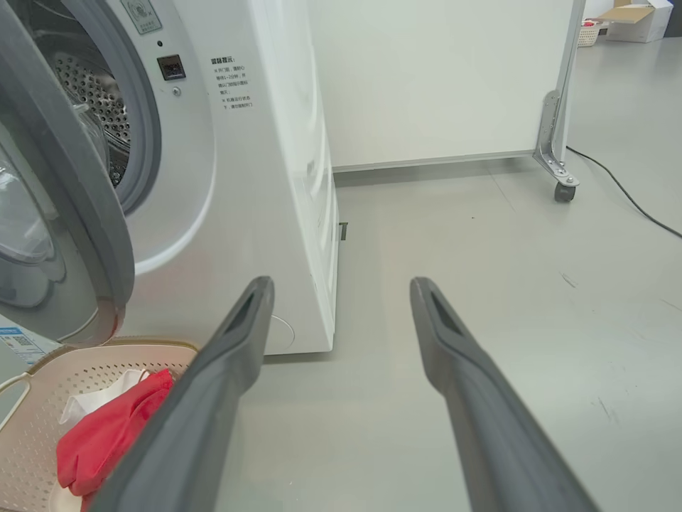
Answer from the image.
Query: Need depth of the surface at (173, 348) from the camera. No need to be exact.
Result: The surface at (173, 348) sits about 46 cm away.
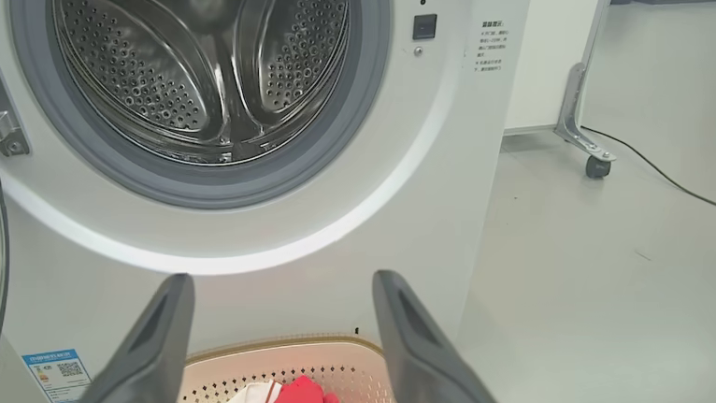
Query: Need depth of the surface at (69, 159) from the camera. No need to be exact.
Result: The surface at (69, 159) sits about 38 cm away.
